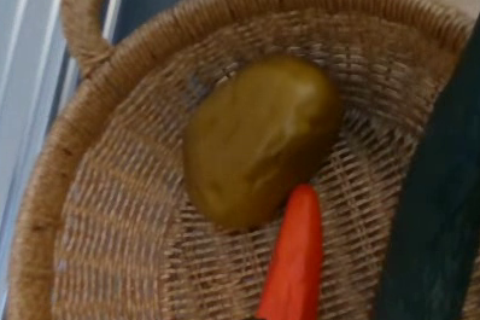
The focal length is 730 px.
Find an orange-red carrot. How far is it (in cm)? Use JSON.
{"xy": [293, 291], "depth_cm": 34.9}
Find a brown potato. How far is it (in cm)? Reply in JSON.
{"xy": [261, 138], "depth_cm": 34.3}
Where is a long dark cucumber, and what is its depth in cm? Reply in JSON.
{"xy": [446, 225], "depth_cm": 28.2}
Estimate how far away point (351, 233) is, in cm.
37.2
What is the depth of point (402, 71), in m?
0.360
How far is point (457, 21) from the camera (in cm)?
29.5
